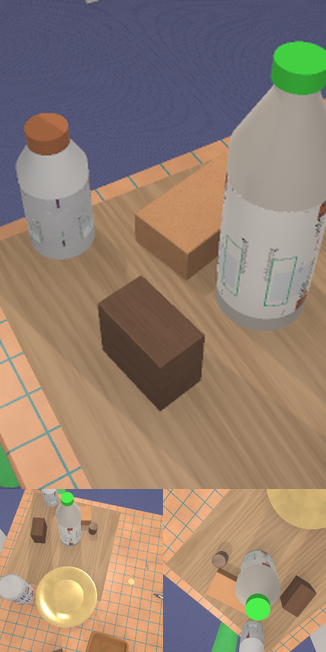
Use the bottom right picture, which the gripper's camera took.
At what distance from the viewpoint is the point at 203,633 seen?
1497mm

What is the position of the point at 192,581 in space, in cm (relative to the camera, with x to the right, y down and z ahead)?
(-11.8, 2.4, 46.0)

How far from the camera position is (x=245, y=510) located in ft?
1.341

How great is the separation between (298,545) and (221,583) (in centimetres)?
17.8

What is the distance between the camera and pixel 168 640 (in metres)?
1.535

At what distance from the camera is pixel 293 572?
1.442ft

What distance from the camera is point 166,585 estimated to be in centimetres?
140.6

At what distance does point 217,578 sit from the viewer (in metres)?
0.419

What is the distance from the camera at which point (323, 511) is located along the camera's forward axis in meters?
0.392

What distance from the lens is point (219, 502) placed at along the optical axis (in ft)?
1.338

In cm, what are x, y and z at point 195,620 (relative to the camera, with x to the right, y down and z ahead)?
(-35.4, 36.3, 147.0)

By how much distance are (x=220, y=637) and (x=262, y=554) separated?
51.6cm

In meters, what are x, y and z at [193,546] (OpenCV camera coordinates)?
(-0.110, -0.051, 0.437)

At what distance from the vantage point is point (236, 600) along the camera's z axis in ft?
1.414
